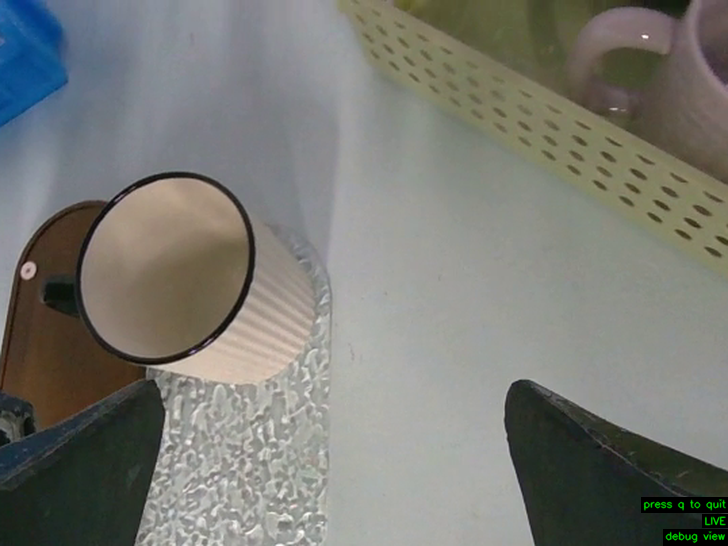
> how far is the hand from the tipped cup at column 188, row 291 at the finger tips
0.192 meters from the fingertips.
